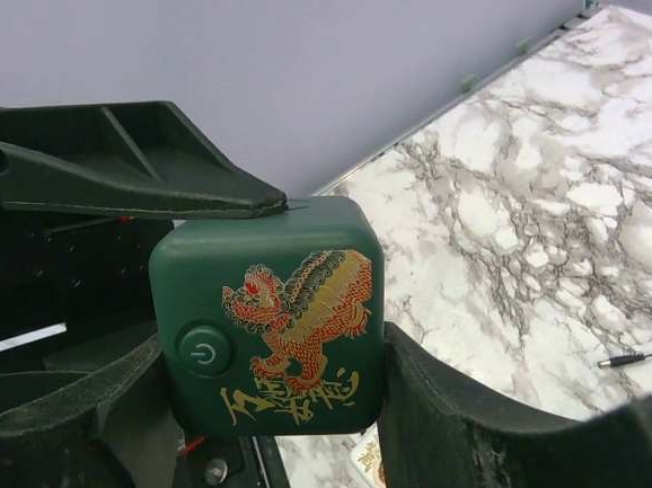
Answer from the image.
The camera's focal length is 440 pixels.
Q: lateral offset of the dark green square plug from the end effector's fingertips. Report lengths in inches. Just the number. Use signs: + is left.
0.1

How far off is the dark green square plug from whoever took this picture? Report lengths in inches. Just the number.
4.1

